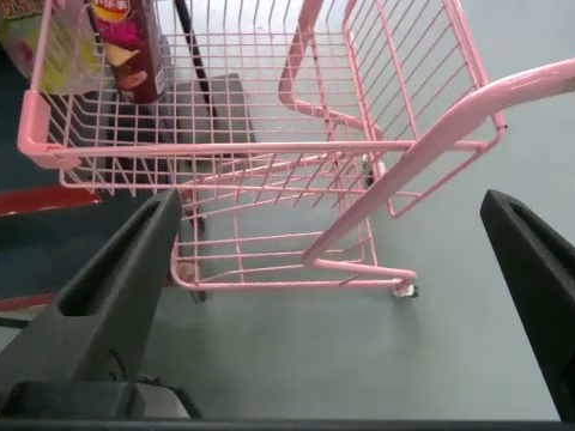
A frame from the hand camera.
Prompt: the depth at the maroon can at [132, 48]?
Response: 0.456 m

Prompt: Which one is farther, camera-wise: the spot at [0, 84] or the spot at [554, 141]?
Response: the spot at [554, 141]

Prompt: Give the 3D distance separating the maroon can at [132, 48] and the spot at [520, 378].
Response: 1.149 m

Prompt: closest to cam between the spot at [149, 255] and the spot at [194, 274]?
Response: the spot at [149, 255]

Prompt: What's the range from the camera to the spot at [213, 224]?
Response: 1.092 m

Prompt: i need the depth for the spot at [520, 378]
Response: 1.014 m

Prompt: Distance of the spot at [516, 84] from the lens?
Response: 0.278 m

